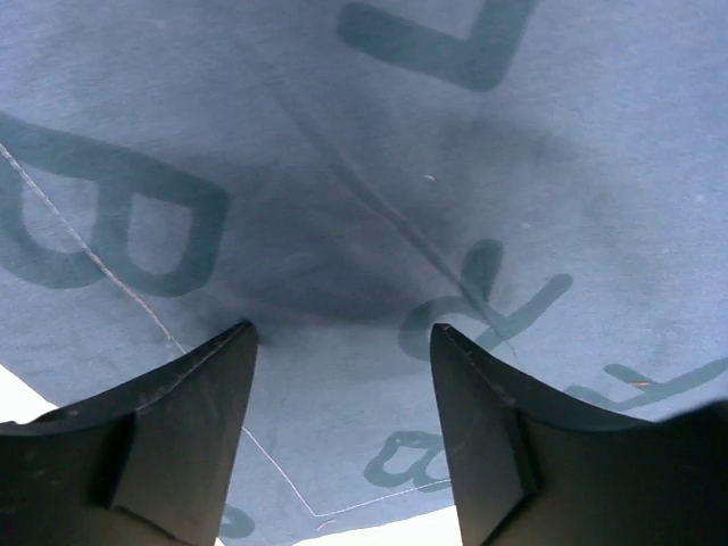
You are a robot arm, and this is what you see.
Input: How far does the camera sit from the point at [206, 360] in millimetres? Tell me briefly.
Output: 105 mm, roughly.
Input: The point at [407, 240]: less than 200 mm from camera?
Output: Yes.
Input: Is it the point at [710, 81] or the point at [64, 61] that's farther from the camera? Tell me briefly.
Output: Farther: the point at [710, 81]
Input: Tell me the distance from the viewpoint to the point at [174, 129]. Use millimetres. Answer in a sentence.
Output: The camera is 96 mm from the point at [174, 129].
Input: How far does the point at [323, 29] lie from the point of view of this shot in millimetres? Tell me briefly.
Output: Roughly 87 mm from the viewpoint.
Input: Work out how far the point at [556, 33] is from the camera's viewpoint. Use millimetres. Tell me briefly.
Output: Roughly 94 mm.
